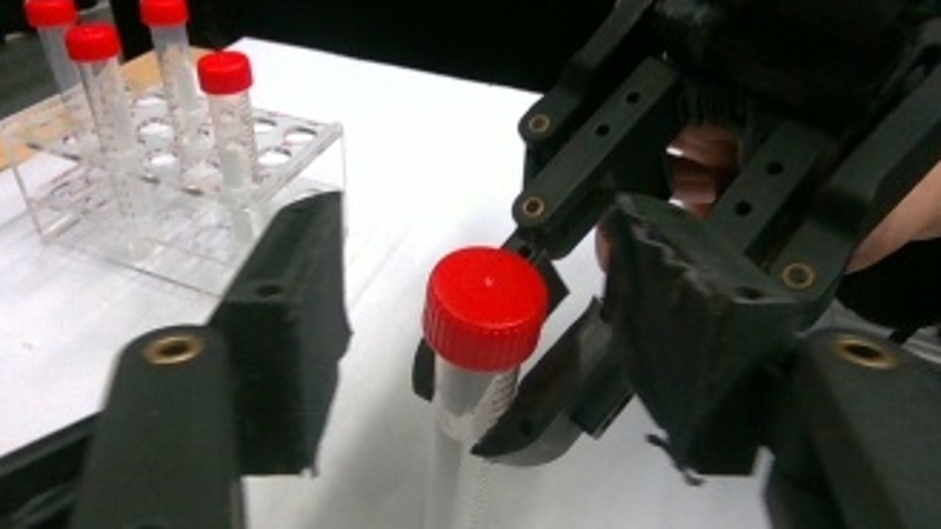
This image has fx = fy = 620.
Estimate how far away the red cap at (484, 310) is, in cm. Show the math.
True size ≈ 2.2 cm
Opposite edges: (476, 370), (493, 249)
Size in the image = √((493 - 476)² + (370 - 249)²) = 122 px
Depth = focal length × true size / size in the image = 620 × 2.2 / 122 = 11.2 cm
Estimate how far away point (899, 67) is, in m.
0.118
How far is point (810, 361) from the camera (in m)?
0.063
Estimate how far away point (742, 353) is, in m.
0.069
